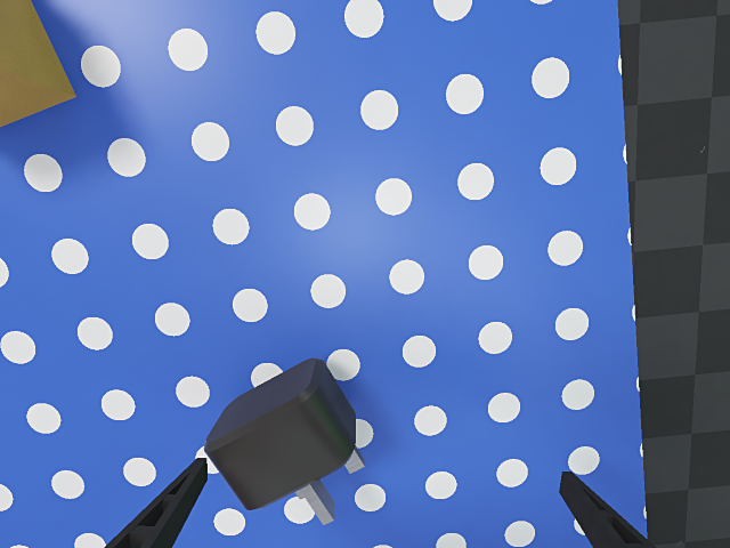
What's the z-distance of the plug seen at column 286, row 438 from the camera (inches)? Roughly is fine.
Approx. 5 inches
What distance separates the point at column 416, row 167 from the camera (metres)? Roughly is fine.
Approx. 0.14 metres
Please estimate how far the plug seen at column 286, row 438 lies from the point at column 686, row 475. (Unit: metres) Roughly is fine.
Approx. 0.17 metres
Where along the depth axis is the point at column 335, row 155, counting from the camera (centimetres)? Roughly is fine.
Approx. 14 centimetres
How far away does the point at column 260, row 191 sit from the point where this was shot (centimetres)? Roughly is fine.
Approx. 14 centimetres
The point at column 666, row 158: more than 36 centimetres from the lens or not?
No
